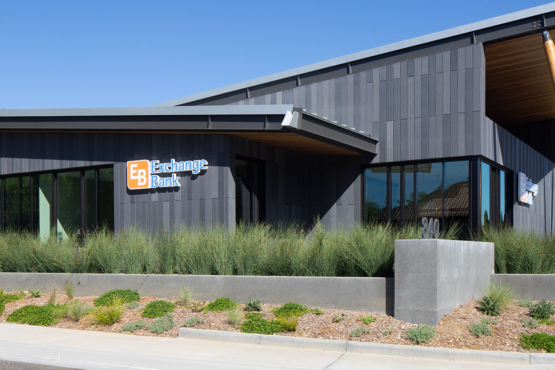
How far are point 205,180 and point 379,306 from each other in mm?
7304

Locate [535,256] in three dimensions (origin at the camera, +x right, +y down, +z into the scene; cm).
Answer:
(527, 146, 1270)

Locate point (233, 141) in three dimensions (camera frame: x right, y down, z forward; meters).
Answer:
(-1.13, -1.12, 16.52)

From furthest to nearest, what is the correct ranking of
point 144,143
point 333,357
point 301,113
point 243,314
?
point 144,143
point 301,113
point 243,314
point 333,357

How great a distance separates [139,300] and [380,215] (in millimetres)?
8111

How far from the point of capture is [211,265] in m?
12.9

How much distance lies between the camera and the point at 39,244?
1543cm

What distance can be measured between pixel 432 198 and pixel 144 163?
8.03 metres

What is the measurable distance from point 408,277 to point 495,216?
878 cm

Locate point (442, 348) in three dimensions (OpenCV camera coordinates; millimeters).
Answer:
(2315, 2304, 8836)

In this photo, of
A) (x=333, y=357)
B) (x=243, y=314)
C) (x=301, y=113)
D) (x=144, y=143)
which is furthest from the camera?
(x=144, y=143)

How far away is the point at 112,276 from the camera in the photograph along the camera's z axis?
13.5 meters

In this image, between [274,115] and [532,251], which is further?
[274,115]

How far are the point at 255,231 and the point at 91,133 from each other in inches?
311

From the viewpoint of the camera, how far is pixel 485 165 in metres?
17.4

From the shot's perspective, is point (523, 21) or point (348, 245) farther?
point (523, 21)

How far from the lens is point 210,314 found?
11306mm

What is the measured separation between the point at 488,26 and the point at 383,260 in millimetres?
8508

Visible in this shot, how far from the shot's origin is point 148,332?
1080 centimetres

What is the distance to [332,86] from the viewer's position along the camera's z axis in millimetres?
19498

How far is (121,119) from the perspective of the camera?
1727 centimetres

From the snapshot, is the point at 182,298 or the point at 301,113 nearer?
the point at 182,298

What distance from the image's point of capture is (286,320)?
1024 cm
